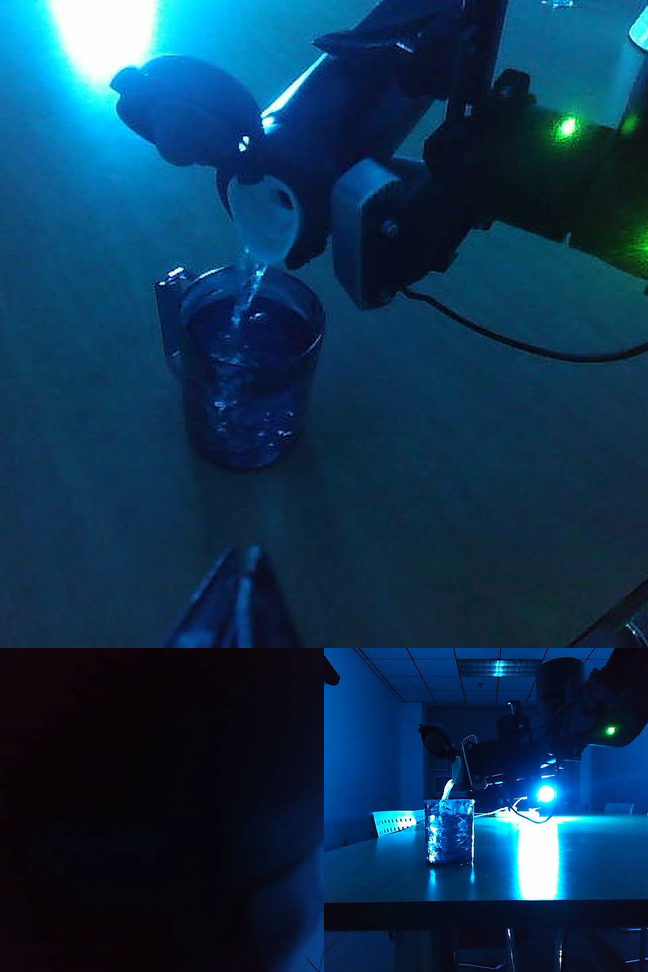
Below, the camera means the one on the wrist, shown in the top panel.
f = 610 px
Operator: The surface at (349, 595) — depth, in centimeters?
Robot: approx. 31.8 centimeters
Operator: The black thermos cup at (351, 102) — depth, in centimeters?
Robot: approx. 29.0 centimeters
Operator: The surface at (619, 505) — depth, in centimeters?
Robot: approx. 38.1 centimeters
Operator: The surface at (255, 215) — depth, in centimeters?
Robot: approx. 29.4 centimeters
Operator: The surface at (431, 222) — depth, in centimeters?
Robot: approx. 28.7 centimeters
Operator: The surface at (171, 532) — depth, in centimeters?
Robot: approx. 32.7 centimeters
